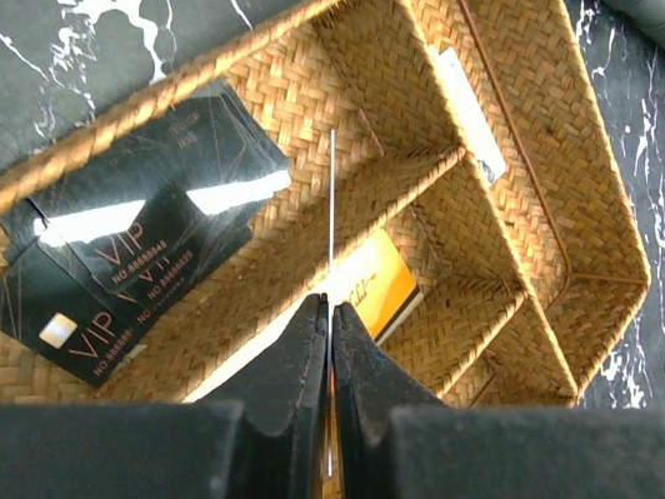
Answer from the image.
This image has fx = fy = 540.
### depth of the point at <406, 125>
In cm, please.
Roughly 26.5 centimeters.

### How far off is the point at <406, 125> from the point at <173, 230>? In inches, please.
About 4.8 inches.

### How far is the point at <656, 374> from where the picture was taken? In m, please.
It's 0.482 meters away.

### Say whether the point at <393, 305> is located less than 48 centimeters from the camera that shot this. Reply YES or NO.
YES

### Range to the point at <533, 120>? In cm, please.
Depth: 33.3 centimeters.

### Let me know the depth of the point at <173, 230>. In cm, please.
Looks like 22.2 centimeters.

